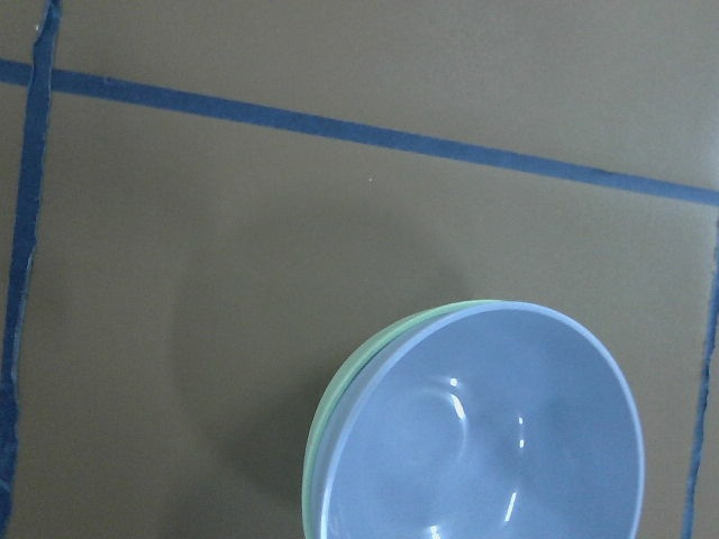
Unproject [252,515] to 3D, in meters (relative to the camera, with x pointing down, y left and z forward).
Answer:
(0.121, 0.053, 0.257)

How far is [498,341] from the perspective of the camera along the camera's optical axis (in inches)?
9.69

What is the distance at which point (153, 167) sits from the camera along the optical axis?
0.241 m

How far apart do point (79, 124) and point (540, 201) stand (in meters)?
0.237

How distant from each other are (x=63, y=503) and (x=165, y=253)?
0.122m

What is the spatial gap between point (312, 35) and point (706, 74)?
247 mm

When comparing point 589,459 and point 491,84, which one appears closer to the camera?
point 589,459

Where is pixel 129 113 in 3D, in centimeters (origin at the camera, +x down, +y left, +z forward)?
(-7.2, 10.5, 23.8)

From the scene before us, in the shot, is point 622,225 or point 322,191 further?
point 622,225

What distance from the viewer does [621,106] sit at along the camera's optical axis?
0.307m

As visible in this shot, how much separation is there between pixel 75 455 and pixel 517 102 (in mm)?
285

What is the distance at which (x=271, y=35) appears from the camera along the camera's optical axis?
25.3cm

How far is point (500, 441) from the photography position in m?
0.266

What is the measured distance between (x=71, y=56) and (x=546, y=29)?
9.61 inches

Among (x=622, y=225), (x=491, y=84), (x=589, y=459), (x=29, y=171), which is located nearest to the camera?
(x=29, y=171)

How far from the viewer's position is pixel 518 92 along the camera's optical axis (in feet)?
0.949

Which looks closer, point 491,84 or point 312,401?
point 312,401

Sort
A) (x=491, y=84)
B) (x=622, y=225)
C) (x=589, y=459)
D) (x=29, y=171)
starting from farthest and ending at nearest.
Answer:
(x=622, y=225) → (x=491, y=84) → (x=589, y=459) → (x=29, y=171)

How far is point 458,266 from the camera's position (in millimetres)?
283

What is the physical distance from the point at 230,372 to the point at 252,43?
6.26 inches

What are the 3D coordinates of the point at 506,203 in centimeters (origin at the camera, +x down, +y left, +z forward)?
(-3.8, -8.1, 28.9)

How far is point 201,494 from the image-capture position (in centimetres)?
25.1

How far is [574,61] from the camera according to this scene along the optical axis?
0.298 meters
